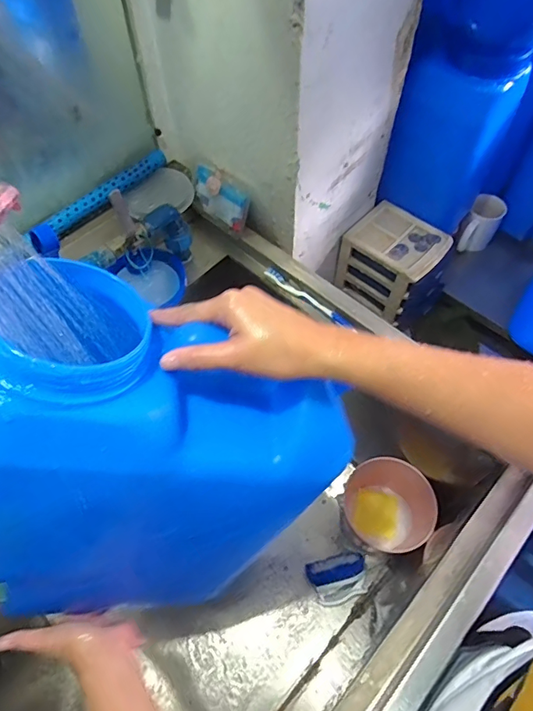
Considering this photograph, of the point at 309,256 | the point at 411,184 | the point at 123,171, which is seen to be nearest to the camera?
the point at 123,171

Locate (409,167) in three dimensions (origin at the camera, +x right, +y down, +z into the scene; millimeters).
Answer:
(268, -352, 854)

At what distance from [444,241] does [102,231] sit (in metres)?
0.616

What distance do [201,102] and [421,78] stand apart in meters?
0.360

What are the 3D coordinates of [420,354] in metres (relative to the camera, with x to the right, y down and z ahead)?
(0.115, -0.001, 0.337)

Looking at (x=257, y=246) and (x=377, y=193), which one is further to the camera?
(x=377, y=193)

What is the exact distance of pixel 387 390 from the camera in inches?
13.18

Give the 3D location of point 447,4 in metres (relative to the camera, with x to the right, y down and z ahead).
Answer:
(0.256, -0.496, 0.643)

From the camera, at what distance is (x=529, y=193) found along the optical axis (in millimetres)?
990

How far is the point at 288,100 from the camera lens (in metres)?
0.541

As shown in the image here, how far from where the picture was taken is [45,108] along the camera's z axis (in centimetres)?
57.8

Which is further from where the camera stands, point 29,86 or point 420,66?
point 420,66

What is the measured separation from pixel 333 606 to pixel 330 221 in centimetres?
70.0

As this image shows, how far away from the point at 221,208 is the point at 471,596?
62.1cm

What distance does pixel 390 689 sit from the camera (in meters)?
0.450

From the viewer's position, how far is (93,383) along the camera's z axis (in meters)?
0.296

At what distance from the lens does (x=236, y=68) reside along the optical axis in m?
0.567

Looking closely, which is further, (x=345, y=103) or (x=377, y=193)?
(x=377, y=193)

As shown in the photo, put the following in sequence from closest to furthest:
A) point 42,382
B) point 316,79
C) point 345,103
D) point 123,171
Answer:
point 42,382 < point 316,79 < point 345,103 < point 123,171

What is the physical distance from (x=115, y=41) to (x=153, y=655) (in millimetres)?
964

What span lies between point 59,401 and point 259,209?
0.538 metres

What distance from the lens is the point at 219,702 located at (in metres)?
0.775

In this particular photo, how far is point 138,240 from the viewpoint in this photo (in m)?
0.637
